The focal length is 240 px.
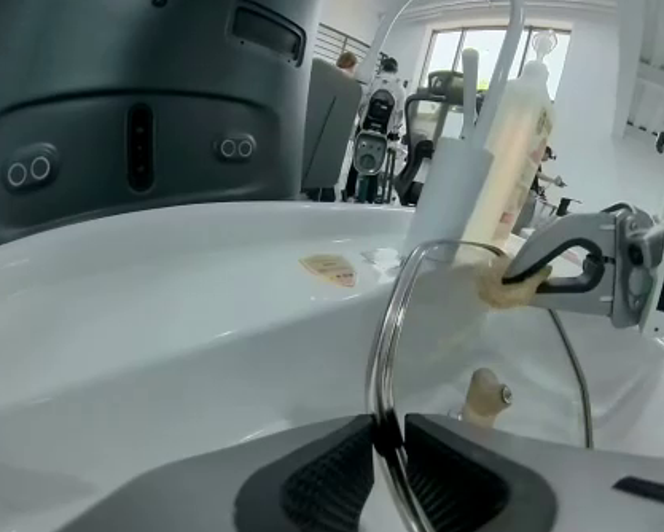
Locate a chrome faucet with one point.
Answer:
(516,15)

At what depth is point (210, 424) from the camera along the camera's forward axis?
0.11 meters

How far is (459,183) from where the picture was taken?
0.626ft

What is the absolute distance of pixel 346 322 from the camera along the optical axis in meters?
0.15

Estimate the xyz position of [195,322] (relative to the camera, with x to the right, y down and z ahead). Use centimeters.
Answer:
(-6.8, 2.6, 11.2)

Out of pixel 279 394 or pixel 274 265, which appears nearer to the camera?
pixel 279 394

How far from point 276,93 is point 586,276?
0.43 metres

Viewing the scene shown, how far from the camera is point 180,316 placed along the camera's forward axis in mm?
113

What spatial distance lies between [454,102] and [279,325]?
1554mm

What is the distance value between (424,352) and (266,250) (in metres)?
0.17

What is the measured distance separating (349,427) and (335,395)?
81 millimetres

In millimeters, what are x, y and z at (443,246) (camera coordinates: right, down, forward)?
(102, -21, 208)

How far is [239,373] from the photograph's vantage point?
11.5cm

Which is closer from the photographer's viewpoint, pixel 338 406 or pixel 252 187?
pixel 338 406

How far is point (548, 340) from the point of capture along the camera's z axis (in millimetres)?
242

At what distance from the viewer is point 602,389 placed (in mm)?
175

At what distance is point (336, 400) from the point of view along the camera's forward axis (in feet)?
0.54

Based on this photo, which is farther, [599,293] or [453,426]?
[599,293]
